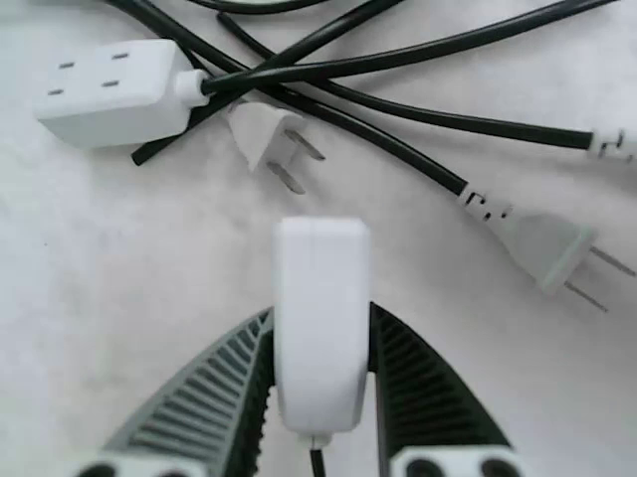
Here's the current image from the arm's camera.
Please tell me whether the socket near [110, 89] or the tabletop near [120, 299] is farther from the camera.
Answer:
tabletop
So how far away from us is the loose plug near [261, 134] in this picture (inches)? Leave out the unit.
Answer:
6.1
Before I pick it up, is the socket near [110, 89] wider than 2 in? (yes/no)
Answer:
no
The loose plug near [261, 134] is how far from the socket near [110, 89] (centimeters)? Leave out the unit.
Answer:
5.0
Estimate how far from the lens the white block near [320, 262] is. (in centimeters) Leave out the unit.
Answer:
10.2
